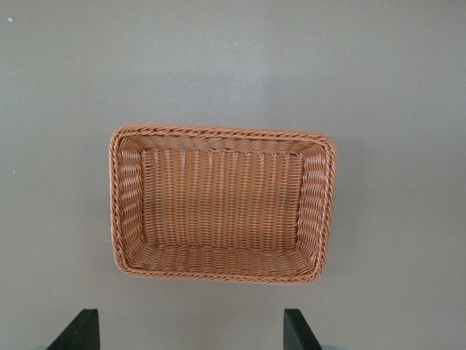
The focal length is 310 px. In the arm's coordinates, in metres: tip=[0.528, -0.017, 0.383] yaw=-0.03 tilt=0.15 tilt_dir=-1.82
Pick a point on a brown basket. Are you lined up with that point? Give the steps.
Brown basket: at (222, 204)
Where the gripper would land: (213, 181)
Gap right in the image ≈ 0.015 m
Gap up in the image ≈ -0.041 m
Image right, in the arm's axes = (cos(yaw), sin(yaw)) = (cos(-0.03), sin(-0.03)) = (1.000, -0.030)
Image up, in the arm's axes = (-sin(yaw), cos(yaw)) = (0.030, 1.000)
Move = gap right * image right + gap up * image up = 0.015 * (1.000, -0.030) + (-0.041) * (0.030, 1.000) = (0.014, -0.041) m
Target = tip + move = (0.528, -0.017) + (0.014, -0.041) = (0.542, -0.058) m
Length of the move = sqrt(0.014^2 + (-0.041)^2) = 0.043 m
Lined up (within 0.02 m)? 0.043 >= 0.02, so no
